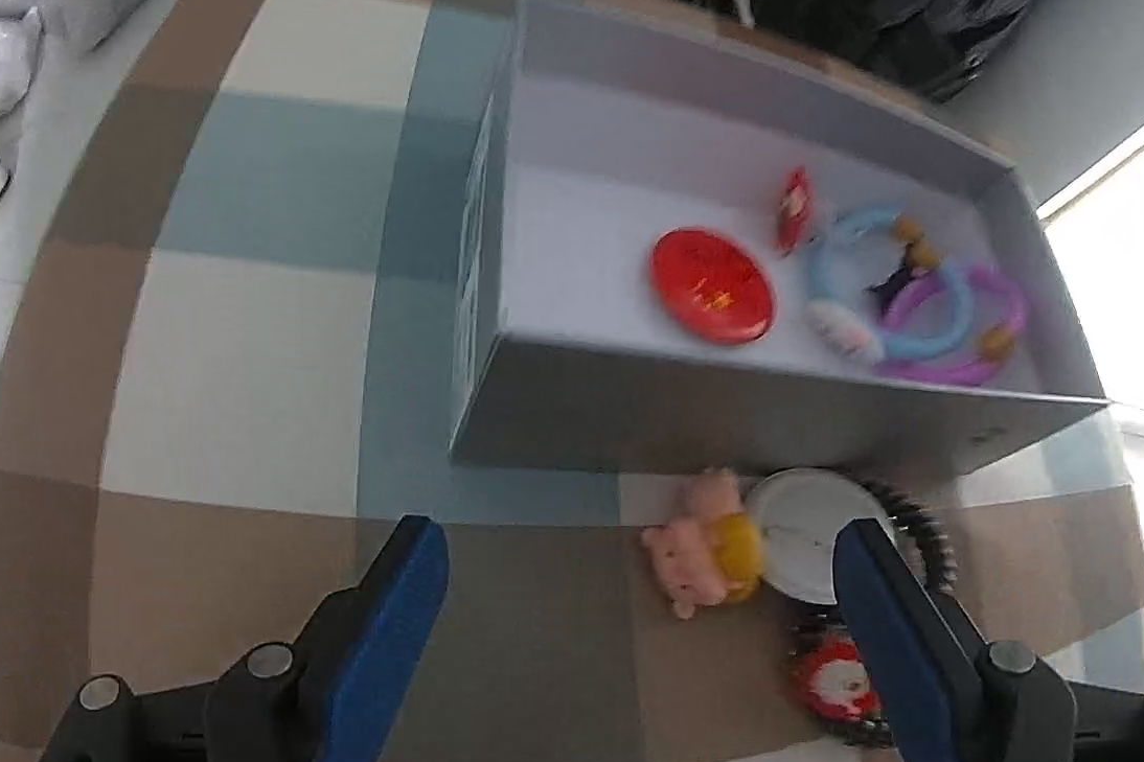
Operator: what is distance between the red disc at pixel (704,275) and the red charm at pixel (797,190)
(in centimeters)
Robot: roughly 4.6cm
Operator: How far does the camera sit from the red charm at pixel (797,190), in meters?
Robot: roughly 0.201m
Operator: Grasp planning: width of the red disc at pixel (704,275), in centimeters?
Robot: roughly 4.2cm
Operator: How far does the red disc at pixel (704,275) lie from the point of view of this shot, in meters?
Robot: roughly 0.190m
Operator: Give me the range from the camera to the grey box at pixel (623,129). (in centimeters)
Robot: roughly 17.9cm
